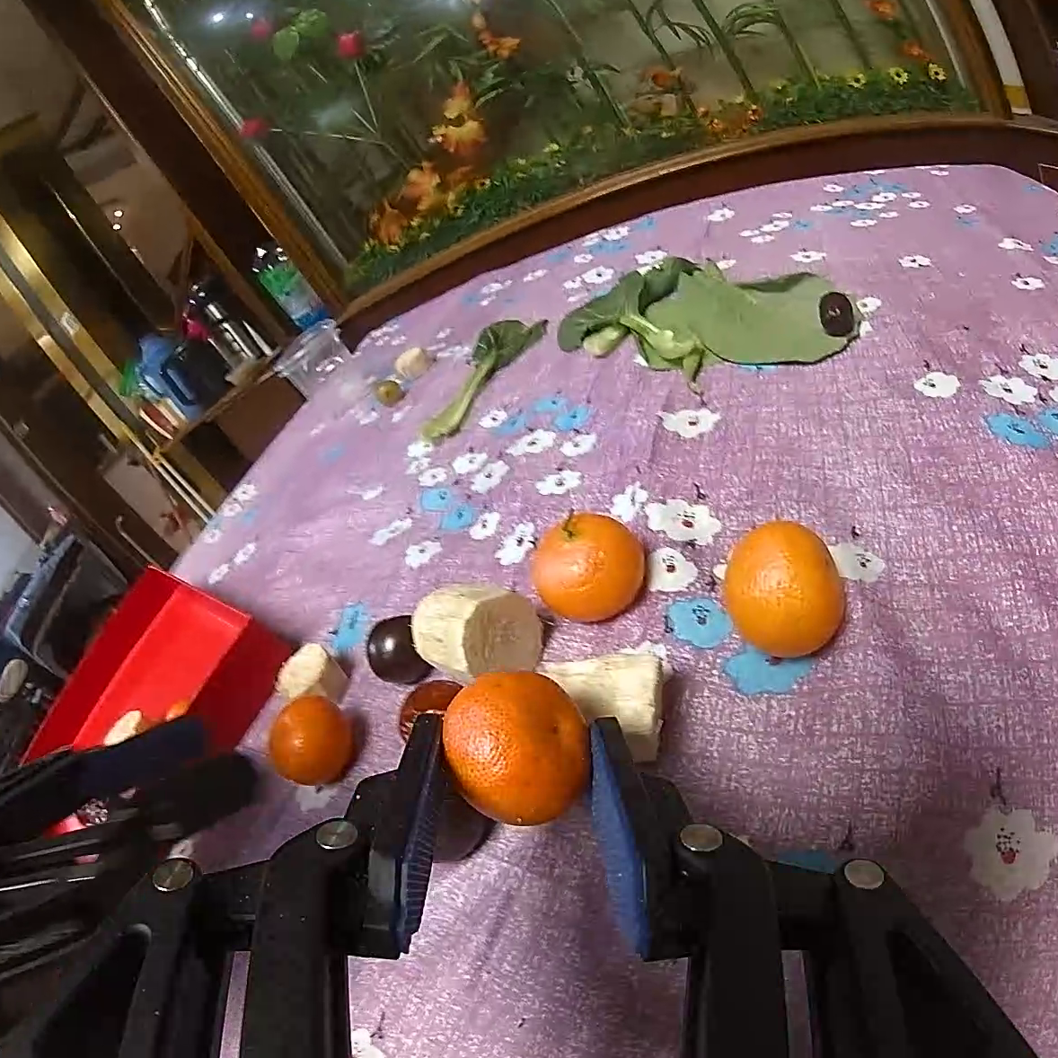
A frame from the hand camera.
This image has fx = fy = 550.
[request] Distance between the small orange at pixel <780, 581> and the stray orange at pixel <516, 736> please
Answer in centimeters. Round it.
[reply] about 7 cm
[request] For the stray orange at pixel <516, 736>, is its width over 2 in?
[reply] no
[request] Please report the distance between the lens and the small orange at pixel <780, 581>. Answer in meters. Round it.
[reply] about 0.12 m
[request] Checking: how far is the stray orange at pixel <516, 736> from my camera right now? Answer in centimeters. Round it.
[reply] about 10 cm
